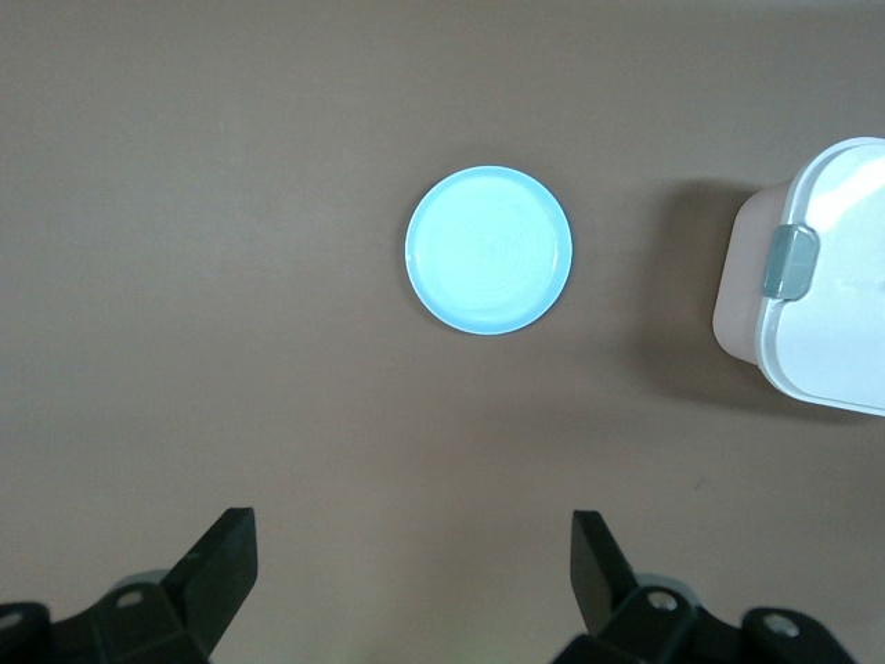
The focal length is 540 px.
> How wide must the gripper open to fit around the blue plate at 487,238? Reply in plain English.
The blue plate at 487,238 measures 0.186 metres across.
> Guess how far the blue plate at 487,238 is from the lens. Reply in plain English.
The image puts the blue plate at 487,238 at a depth of 0.609 metres.
